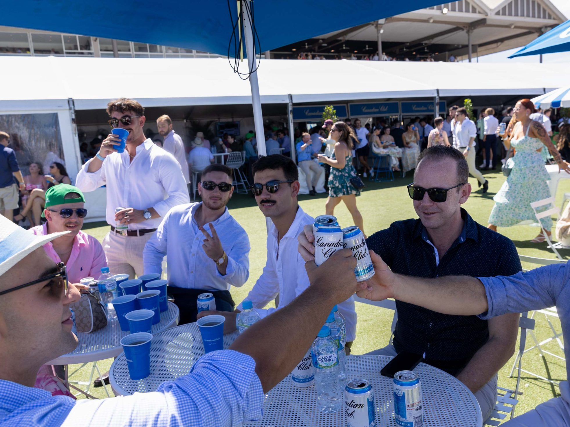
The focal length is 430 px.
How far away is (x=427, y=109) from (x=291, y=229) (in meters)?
17.8

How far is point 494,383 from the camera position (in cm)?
207

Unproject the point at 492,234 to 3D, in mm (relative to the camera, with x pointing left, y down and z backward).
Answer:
(-1116, 110, -2216)

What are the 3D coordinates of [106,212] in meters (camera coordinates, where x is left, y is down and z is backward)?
(1.67, -0.01, -4.16)

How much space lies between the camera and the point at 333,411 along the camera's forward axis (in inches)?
64.3

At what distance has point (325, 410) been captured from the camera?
1640 mm

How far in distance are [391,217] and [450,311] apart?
6.57 metres

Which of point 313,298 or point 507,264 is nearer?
point 313,298

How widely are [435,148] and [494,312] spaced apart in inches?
40.5

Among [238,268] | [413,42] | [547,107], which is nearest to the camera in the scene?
[238,268]

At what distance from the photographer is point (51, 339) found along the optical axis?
123cm

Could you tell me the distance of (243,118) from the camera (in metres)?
18.5

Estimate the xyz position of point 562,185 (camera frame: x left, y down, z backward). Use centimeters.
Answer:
(-707, -71, -1036)

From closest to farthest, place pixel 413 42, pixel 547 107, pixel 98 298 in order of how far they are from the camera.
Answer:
pixel 98 298 → pixel 547 107 → pixel 413 42

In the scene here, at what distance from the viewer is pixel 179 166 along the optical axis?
4.05 m

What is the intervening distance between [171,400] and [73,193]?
2816 millimetres

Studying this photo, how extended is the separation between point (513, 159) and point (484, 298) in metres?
5.02

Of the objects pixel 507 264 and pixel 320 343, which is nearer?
pixel 320 343

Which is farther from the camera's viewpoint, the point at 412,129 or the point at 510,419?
the point at 412,129

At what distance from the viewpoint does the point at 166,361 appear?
6.95 feet

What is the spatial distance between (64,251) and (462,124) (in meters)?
10.0

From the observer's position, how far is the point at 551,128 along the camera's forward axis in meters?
18.5

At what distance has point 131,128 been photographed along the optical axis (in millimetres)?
3978
